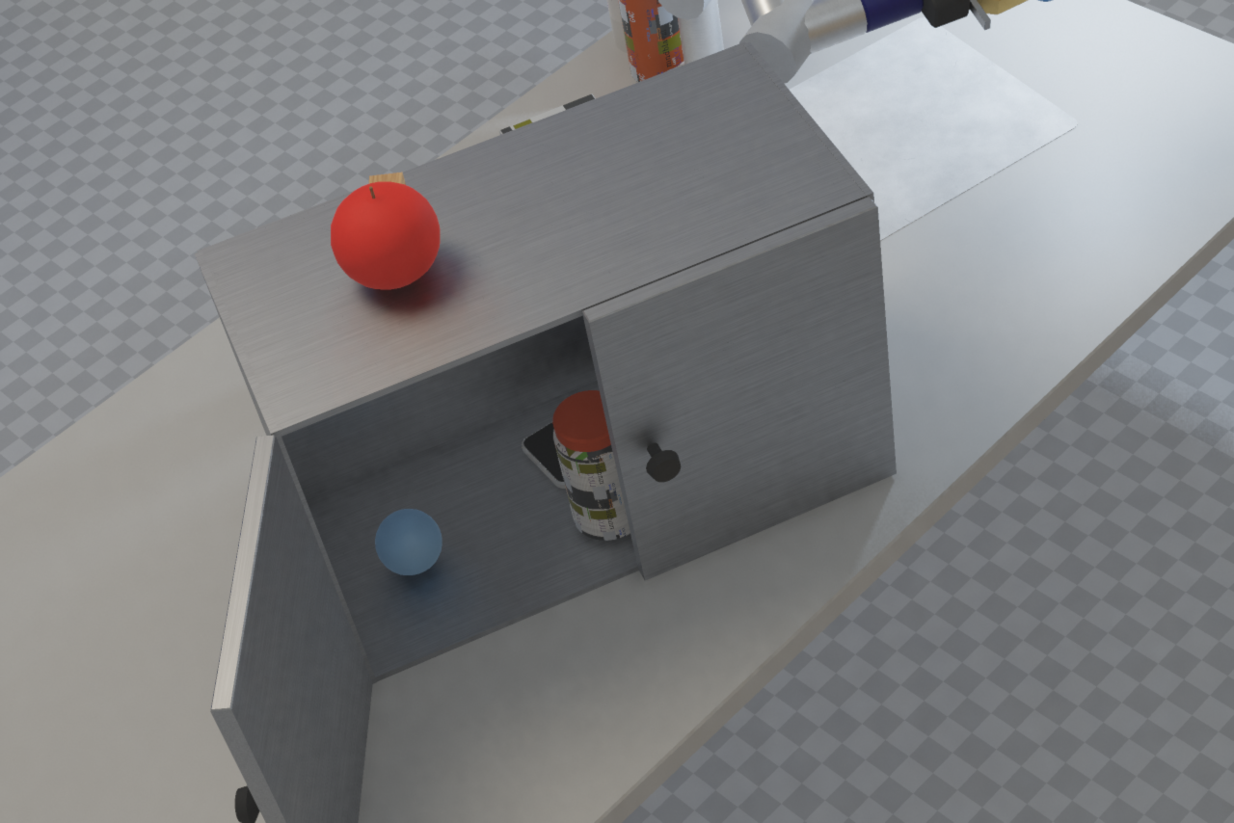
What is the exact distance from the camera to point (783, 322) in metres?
1.610

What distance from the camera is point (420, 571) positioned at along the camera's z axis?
5.800 feet

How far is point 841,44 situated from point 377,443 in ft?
2.314

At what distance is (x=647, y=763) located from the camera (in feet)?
5.353

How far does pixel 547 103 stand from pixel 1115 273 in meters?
0.638

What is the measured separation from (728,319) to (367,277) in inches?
10.76

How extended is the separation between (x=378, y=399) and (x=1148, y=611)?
1.029 m

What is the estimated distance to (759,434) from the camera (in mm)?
1685

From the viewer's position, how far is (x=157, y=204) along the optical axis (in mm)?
3155

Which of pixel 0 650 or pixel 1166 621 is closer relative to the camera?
pixel 0 650

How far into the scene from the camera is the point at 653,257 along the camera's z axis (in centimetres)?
156.4

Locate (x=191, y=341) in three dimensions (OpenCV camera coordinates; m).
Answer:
(-0.415, -0.068, 2.037)

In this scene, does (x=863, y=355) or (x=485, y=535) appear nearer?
(x=863, y=355)

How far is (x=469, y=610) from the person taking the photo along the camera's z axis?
175.2 centimetres

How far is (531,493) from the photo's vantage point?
1.831 m

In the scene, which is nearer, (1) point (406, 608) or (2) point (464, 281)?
(2) point (464, 281)

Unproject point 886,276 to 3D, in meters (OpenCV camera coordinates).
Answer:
(0.253, -0.127, 1.960)
